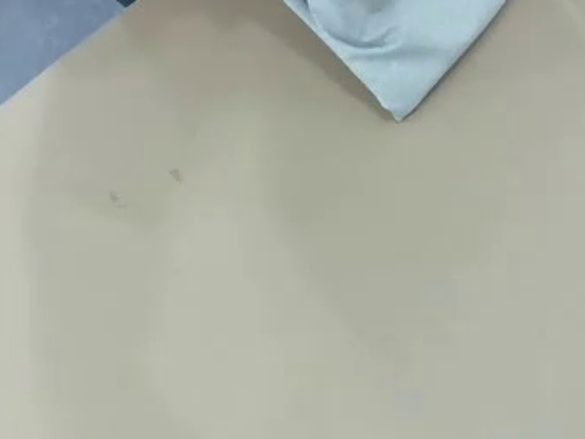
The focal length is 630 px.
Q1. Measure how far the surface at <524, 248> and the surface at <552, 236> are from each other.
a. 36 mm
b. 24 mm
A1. b. 24 mm

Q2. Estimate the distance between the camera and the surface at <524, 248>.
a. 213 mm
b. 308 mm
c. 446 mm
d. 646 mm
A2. c. 446 mm

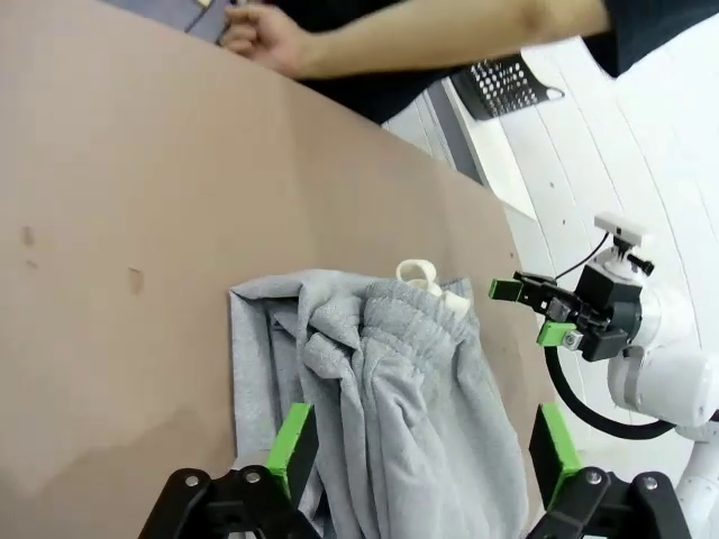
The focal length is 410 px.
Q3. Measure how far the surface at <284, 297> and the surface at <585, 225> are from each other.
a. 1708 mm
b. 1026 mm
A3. a. 1708 mm

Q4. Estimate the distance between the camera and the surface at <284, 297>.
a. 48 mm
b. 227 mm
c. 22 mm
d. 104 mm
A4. b. 227 mm

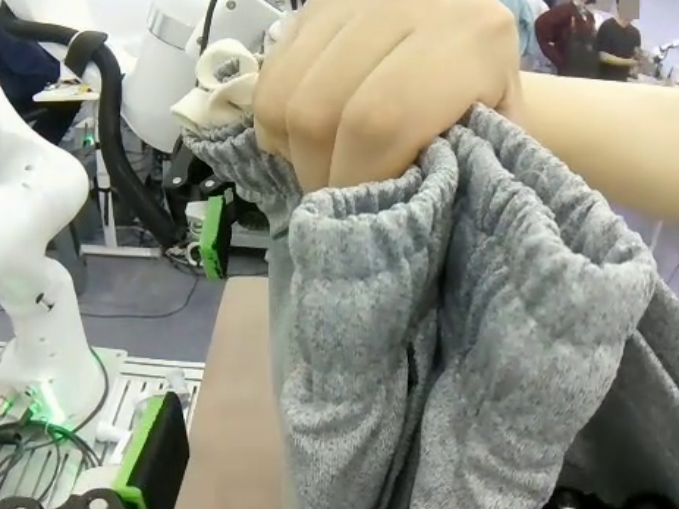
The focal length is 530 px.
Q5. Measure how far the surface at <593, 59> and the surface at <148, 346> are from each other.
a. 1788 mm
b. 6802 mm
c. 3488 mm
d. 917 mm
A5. c. 3488 mm

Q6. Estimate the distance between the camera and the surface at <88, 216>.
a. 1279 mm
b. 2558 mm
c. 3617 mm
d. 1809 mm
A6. b. 2558 mm

